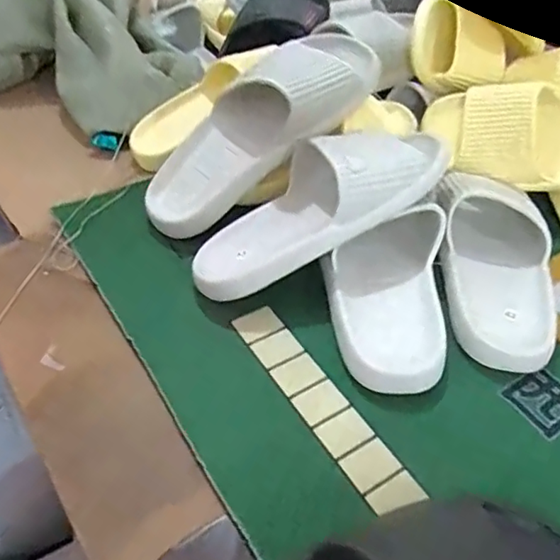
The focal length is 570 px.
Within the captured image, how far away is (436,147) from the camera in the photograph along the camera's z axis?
54.5 centimetres

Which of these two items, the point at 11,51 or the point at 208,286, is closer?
the point at 208,286

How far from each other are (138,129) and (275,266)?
12.39 inches

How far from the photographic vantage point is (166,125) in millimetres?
697

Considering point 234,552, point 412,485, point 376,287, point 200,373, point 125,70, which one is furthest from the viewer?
point 125,70

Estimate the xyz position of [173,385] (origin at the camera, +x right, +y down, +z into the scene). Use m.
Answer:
(-0.083, 0.082, 0.442)

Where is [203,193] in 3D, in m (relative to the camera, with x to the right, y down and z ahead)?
(-0.075, -0.085, 0.562)

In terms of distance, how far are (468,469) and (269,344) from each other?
18.3 centimetres

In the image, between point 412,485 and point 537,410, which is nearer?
point 412,485

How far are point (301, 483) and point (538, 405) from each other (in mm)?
206

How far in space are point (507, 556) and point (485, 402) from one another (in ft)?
0.460

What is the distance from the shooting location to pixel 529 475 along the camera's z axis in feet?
1.337

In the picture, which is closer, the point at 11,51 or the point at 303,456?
the point at 303,456

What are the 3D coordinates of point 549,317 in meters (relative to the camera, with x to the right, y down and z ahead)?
(0.235, 0.033, 0.496)

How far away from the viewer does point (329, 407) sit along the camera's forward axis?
445 millimetres

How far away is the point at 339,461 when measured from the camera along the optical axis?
1.343ft

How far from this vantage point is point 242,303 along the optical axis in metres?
0.511

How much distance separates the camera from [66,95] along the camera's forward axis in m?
0.757

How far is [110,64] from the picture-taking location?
0.714 metres

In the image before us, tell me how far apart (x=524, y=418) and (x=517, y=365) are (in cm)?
5.0

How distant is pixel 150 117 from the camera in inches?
27.58

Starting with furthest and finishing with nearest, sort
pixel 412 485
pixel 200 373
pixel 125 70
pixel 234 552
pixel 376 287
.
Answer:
pixel 125 70
pixel 376 287
pixel 200 373
pixel 412 485
pixel 234 552

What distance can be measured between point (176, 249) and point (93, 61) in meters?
0.338
